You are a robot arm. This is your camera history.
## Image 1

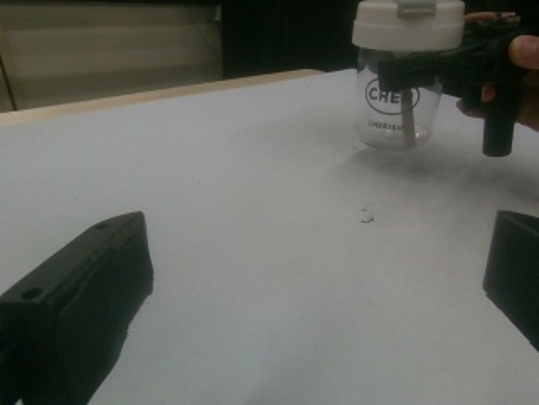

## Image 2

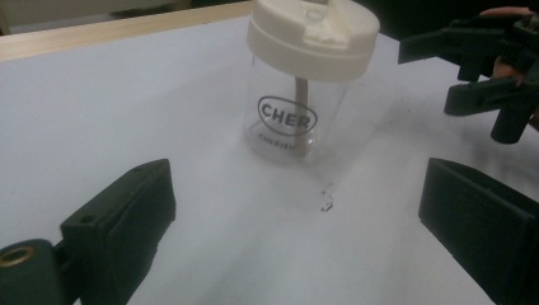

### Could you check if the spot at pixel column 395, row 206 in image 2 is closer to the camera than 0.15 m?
No.

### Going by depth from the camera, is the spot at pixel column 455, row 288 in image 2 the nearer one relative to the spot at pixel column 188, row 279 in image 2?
No.

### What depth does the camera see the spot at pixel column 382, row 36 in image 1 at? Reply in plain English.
Looks like 0.268 m.

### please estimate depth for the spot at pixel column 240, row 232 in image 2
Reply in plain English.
About 0.183 m from the camera.

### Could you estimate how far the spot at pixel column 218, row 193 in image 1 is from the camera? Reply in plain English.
Maybe 0.280 m.

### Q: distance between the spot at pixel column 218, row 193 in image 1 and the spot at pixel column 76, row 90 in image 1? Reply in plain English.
1.483 m

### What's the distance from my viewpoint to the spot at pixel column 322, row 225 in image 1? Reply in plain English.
Roughly 0.254 m.

